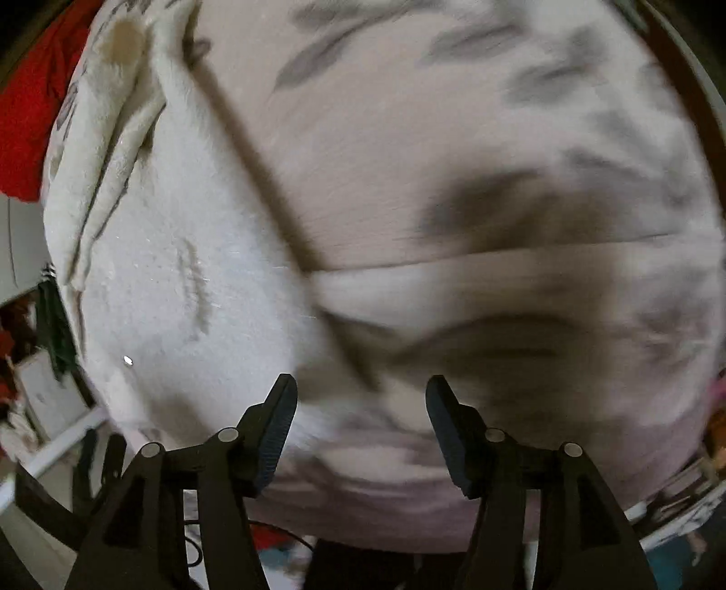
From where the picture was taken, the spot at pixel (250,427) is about 0.085 metres away.
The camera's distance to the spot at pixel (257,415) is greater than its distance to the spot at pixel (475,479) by 0.029 metres.
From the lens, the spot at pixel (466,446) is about 0.073 metres away.
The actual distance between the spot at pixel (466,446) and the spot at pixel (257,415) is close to 0.072 metres.
